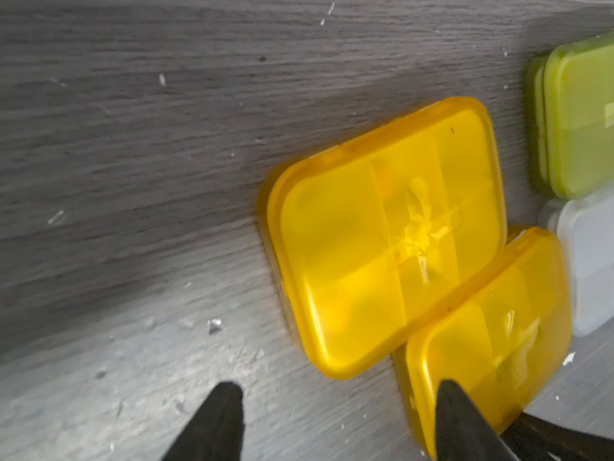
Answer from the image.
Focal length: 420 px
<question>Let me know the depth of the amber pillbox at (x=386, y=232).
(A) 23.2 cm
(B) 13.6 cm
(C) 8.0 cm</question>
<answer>(B) 13.6 cm</answer>
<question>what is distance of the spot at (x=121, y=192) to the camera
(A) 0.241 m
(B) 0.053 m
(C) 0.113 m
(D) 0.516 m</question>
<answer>(C) 0.113 m</answer>
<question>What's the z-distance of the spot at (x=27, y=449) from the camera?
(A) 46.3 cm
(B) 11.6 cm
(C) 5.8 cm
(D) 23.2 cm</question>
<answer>(B) 11.6 cm</answer>
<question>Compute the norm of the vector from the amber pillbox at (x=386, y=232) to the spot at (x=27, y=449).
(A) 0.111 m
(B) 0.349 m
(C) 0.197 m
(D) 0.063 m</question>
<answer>(A) 0.111 m</answer>
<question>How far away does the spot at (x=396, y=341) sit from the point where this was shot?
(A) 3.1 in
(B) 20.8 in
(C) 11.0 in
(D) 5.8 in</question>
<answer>(D) 5.8 in</answer>
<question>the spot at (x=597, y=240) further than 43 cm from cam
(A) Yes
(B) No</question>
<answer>(B) No</answer>
